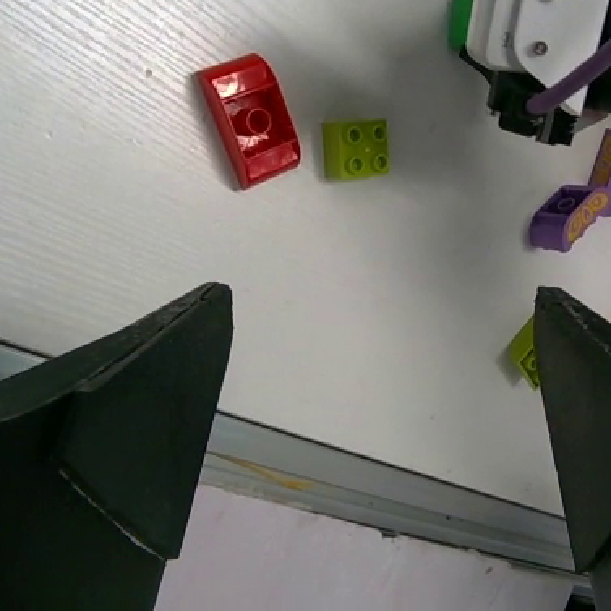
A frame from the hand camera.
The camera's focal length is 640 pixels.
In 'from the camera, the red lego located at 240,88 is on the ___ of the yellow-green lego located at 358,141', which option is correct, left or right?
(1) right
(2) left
(2) left
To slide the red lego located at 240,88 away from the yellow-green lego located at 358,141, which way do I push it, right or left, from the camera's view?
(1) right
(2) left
(2) left
